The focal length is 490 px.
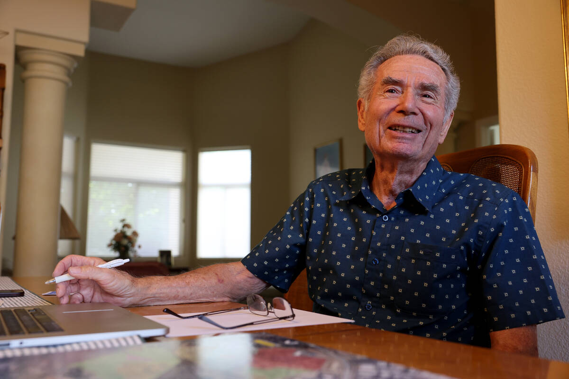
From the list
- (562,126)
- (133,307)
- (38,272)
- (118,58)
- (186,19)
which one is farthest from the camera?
(118,58)

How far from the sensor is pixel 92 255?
6980 millimetres

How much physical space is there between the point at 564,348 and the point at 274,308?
0.91 meters

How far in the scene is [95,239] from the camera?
23.3 ft

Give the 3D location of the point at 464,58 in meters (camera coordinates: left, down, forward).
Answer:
(-1.76, -1.27, 4.76)

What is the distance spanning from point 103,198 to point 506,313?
6994mm

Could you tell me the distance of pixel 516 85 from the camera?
149cm

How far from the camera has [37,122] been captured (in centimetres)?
348

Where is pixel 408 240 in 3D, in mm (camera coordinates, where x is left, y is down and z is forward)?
(-294, 121, 1164)

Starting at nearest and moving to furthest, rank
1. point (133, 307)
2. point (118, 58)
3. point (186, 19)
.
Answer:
point (133, 307) < point (186, 19) < point (118, 58)

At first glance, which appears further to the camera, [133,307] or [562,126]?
[562,126]

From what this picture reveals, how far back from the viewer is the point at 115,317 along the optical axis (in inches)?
31.2

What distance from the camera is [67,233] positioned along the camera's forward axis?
4.60 metres

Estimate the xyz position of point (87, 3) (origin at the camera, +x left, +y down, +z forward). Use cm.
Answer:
(143, -134, 354)

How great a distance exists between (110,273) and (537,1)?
1405 millimetres

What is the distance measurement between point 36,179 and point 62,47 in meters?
0.96

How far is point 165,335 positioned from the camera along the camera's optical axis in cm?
69

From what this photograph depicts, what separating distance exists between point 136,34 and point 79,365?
6875mm

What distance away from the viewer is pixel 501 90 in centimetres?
152

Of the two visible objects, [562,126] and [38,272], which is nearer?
[562,126]

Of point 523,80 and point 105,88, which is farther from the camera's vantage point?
point 105,88

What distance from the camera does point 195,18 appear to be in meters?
6.28

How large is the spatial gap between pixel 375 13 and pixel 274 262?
10.7 feet
